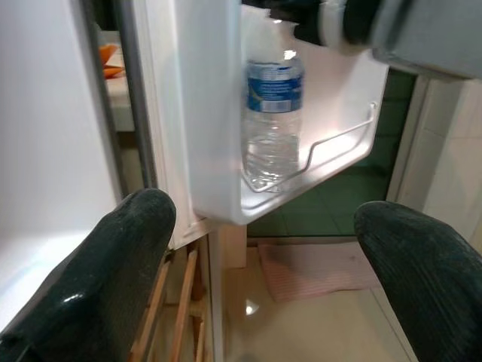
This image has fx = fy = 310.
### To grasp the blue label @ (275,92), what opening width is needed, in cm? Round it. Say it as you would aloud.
five centimetres

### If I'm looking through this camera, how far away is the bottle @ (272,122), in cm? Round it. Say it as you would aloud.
thirty-two centimetres

